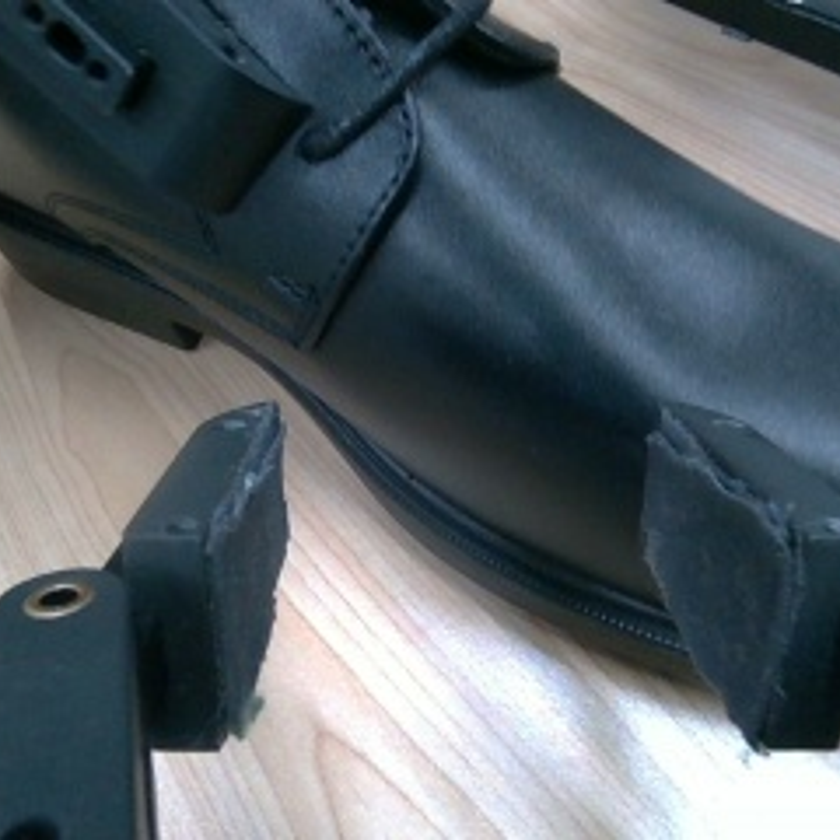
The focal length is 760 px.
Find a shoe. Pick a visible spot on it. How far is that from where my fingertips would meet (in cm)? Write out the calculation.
Where the fingertips would meet: at (464, 463), depth ≈ 11.2 cm
Shoe: at (309, 180), depth ≈ 12.1 cm
Forward = object depth − fingertip depth = 12.1 − 11.2 = 0.9 cm
Right of the fingertips ≈ -2.4 cm
Down from the fingertips ≈ -4.5 cm
Total distance = √(forward² + right² + down²) = √(0.9² + (-2.4)² + (-4.5)²) = 5.2 cm
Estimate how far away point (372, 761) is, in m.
0.142
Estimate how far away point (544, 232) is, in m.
0.103
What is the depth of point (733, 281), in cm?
10.1
